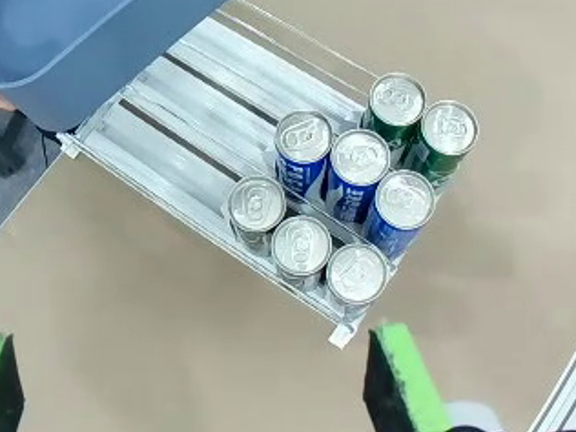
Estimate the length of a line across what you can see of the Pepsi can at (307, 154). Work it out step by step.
Physical size ~ 4.4 cm
Endpoints: (277, 154), (329, 154)
Size in the image = 329 - 277 = 52 px
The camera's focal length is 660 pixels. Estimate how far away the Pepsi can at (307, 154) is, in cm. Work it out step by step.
Depth = focal length * physical size / size in the image = 660 * 4.4 / 52 = 55.8 cm
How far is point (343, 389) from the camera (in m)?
0.613
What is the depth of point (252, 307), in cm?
65.7
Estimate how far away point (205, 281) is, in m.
0.672
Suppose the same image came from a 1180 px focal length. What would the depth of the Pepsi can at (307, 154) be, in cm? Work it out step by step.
Depth = focal length * physical size / size in the image = 1180 * 4.4 / 52 = 99.8 cm
